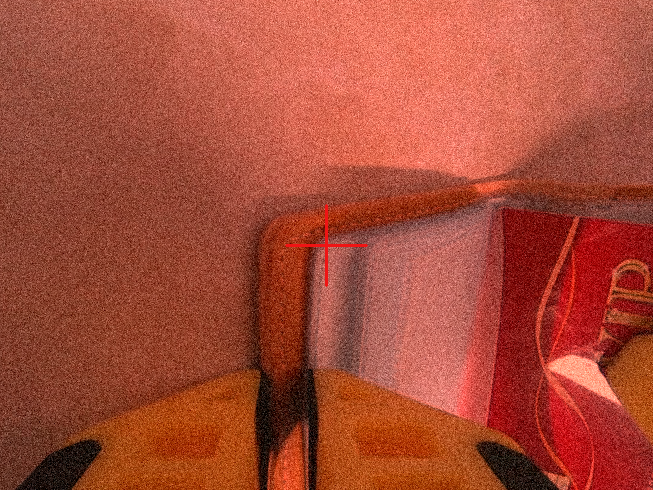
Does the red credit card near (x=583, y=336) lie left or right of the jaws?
right
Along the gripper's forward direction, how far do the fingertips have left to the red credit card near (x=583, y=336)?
2.0 cm
